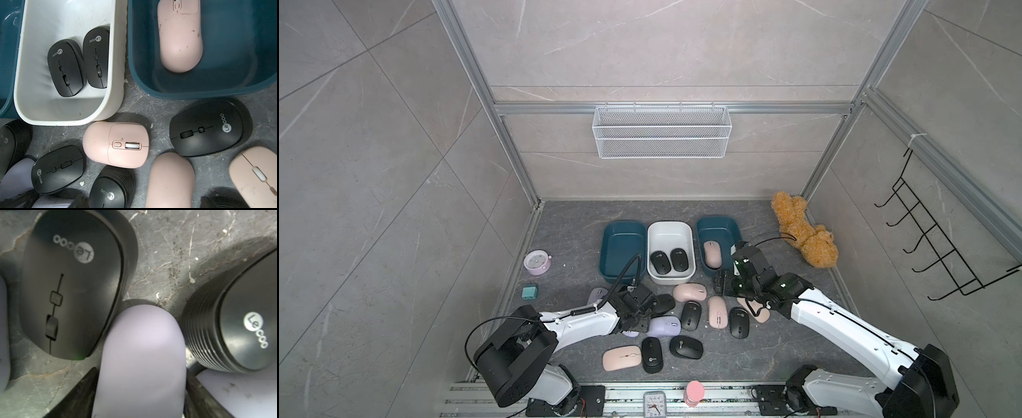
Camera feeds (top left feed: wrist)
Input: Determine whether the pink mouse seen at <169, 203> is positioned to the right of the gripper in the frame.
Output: yes
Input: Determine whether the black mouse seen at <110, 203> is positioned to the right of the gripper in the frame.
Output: no
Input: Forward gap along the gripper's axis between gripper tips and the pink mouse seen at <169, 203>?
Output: Still 6.0 cm.
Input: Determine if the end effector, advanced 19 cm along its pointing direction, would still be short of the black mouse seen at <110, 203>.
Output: no
